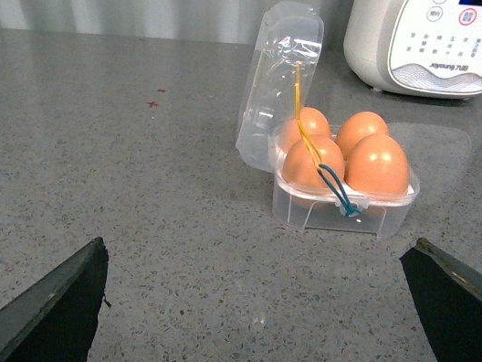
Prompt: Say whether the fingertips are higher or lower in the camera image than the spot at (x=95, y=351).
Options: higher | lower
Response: higher

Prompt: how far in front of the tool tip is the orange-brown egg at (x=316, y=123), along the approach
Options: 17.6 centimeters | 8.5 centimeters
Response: 17.6 centimeters

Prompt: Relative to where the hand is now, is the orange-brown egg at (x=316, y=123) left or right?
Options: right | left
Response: right

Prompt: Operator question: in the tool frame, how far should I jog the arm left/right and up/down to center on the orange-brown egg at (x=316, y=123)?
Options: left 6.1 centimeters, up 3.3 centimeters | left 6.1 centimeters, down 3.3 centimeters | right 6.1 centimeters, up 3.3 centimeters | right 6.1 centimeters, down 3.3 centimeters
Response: right 6.1 centimeters, down 3.3 centimeters

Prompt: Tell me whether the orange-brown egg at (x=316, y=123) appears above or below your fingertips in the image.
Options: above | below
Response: above

